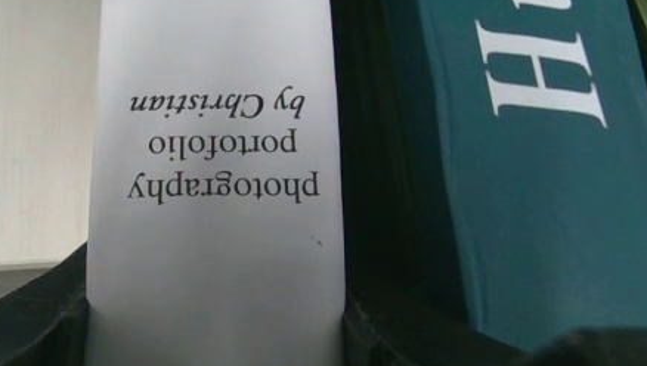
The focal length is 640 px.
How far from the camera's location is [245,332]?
9.2 centimetres

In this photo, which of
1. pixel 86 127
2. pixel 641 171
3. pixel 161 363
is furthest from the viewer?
pixel 86 127

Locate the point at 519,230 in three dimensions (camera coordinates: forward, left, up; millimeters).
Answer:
(103, -29, -7)

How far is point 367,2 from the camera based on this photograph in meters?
0.126

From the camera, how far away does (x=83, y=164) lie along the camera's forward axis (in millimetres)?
265

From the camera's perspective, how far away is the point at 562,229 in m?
0.104

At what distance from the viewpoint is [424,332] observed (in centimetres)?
8.5

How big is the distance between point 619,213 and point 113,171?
3.10 inches

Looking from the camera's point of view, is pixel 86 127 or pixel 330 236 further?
pixel 86 127

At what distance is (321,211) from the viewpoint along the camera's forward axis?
97mm

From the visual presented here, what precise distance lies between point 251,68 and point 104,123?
0.025 meters

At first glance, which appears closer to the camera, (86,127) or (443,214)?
(443,214)

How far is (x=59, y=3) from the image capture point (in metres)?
0.283

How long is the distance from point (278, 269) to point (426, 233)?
28 millimetres

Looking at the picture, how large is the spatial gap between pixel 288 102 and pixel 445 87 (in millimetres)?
26

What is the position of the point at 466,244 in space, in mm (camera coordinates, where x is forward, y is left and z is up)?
(101, -21, -9)

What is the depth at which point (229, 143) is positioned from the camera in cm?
9.7

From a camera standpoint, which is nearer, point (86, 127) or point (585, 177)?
point (585, 177)

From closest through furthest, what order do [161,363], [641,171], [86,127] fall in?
1. [161,363]
2. [641,171]
3. [86,127]

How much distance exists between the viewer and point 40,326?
7.9 centimetres

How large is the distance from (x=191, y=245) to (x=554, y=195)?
0.057m

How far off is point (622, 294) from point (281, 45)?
6.4 cm

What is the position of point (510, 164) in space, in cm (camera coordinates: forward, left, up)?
(10.6, -2.9, 0.3)
